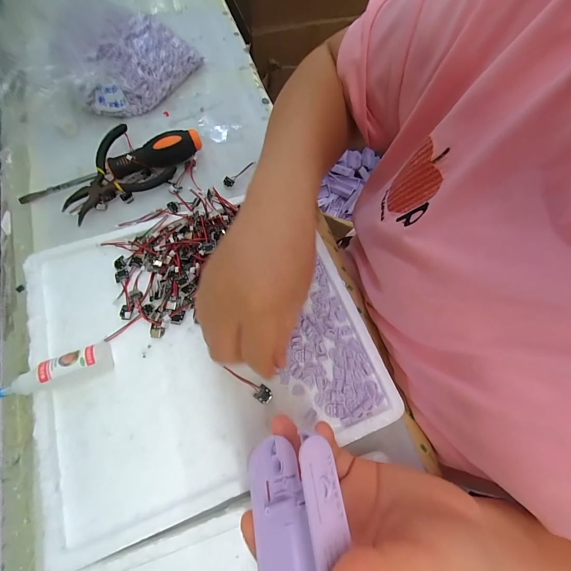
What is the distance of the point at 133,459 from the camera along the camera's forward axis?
22.3 centimetres

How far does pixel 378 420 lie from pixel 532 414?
0.108 metres

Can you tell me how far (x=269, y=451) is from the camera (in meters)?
0.168

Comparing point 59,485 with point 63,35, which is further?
point 63,35

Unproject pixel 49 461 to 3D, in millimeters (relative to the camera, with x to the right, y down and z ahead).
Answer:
(-175, 130, 217)

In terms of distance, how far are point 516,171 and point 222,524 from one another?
0.958 ft

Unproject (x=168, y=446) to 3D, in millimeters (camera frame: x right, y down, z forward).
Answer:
(-90, 125, 227)

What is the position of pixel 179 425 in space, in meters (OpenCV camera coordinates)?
(-0.083, 0.111, 0.231)

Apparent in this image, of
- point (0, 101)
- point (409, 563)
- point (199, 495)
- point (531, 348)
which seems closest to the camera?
point (409, 563)

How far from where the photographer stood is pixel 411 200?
203mm

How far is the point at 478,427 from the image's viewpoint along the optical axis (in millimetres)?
170

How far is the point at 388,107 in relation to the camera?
24.6 centimetres

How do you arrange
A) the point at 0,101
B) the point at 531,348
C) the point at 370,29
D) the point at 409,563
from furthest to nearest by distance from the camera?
the point at 0,101
the point at 370,29
the point at 531,348
the point at 409,563

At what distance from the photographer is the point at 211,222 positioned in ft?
0.973

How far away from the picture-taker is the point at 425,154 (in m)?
0.192

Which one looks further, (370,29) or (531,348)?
(370,29)

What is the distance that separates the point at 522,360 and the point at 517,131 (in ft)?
0.392

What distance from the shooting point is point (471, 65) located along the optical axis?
0.181 m

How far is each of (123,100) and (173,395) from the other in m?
0.353

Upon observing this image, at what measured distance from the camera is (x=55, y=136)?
1.125 ft

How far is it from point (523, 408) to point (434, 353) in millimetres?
52

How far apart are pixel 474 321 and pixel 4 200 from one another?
0.464m

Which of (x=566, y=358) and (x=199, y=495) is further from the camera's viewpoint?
(x=199, y=495)
